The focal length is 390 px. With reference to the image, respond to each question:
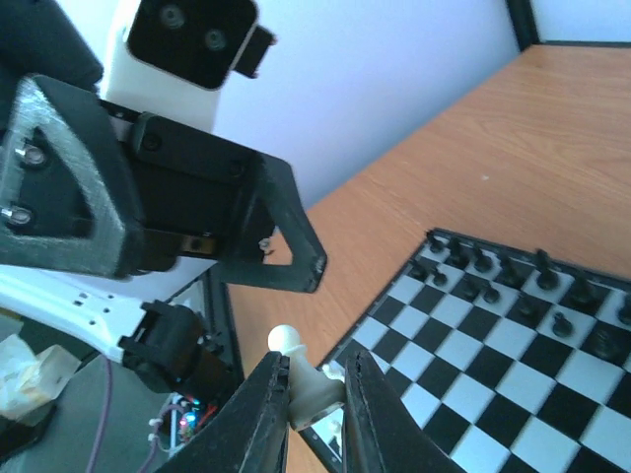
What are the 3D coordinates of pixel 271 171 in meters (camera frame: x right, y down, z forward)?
(-0.019, -0.028, 0.173)

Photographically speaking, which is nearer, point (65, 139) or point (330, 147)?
point (65, 139)

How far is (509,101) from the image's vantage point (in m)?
0.612

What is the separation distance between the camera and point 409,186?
598 millimetres

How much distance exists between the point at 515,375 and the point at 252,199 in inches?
10.49

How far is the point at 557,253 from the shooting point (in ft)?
1.259

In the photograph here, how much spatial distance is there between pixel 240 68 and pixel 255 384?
14.4 cm

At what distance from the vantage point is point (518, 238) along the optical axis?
0.421 m

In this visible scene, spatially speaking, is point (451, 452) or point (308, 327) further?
point (308, 327)

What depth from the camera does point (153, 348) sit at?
41.9cm

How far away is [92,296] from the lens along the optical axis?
1.405 feet

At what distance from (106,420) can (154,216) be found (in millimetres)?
588

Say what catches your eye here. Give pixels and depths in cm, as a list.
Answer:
- cream-white pawn (314, 382): 8.6 cm

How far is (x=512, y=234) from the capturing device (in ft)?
1.409

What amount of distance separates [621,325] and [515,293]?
0.084m

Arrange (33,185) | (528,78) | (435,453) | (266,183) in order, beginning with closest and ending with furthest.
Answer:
(435,453)
(33,185)
(266,183)
(528,78)

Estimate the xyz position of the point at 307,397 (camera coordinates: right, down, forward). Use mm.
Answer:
(-2, 36, 84)

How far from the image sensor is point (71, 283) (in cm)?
42.9
